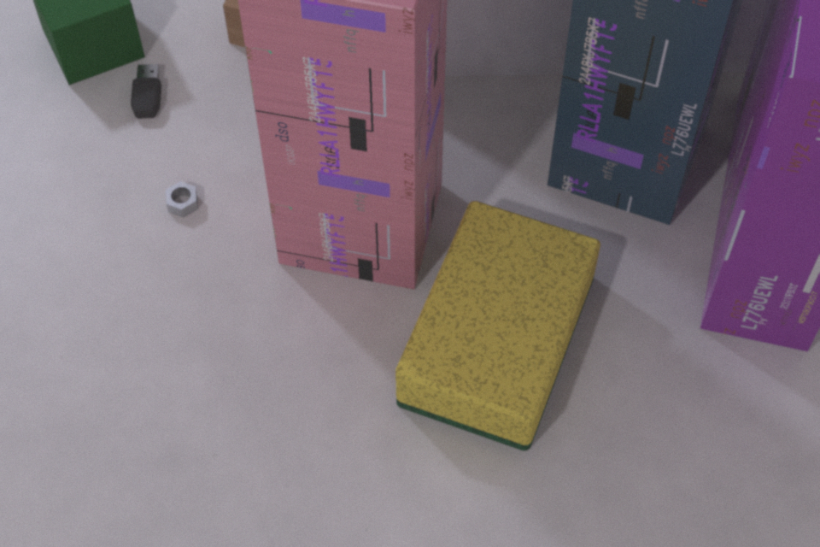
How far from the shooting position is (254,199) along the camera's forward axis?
2.534ft

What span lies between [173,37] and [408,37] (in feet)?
0.977

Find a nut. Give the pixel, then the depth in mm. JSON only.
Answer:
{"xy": [180, 191], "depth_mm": 770}

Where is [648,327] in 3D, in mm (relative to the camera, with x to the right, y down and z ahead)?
(123, 28, 730)

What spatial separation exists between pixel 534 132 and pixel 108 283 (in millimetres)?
248

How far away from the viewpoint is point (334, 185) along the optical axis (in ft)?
2.214

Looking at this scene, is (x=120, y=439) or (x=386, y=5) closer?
(x=386, y=5)

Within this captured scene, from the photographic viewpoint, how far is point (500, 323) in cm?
69.0

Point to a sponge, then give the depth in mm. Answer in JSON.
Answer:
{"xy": [497, 325], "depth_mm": 689}

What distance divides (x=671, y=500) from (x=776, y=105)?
20.6 cm

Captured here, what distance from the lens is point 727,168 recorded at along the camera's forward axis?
30.53 inches

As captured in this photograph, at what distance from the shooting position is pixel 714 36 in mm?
633

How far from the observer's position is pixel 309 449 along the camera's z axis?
695mm

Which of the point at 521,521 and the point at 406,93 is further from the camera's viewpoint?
the point at 521,521

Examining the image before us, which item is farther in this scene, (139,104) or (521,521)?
(139,104)

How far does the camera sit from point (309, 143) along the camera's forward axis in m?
0.650

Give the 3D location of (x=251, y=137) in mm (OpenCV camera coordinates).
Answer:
(-89, -76, 794)

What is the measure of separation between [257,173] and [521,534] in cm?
25.0

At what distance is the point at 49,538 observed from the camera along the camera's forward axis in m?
0.672
